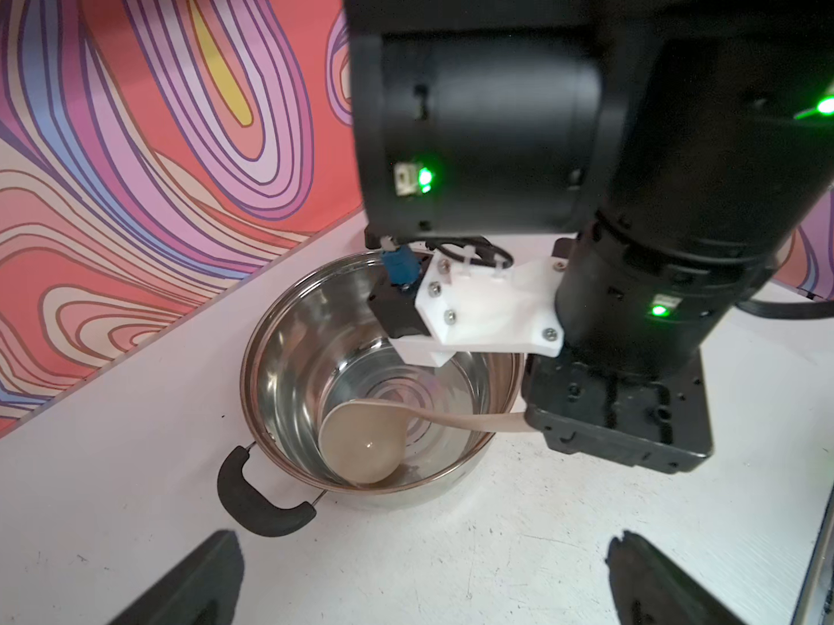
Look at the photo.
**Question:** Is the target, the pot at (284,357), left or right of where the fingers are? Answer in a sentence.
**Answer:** Aligning the TCP with the pot at (284,357) requires a shift to the left.

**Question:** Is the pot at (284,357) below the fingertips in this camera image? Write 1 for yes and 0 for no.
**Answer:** 0.

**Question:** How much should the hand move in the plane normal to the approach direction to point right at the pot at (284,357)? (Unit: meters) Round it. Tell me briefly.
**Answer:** The gripper should go 0.15 m left and 0.11 m down.

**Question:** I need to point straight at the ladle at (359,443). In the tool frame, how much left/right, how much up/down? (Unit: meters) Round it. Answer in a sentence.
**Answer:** It's 0.06 m left and 0.15 m down in the gripper's frame.

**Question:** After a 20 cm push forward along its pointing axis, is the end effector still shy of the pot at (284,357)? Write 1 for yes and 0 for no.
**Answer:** 1

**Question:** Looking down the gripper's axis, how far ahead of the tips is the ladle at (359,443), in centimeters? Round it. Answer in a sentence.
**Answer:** Moving straight along its axis, the tool tip reaches the level of the ladle at (359,443) after 21 cm.

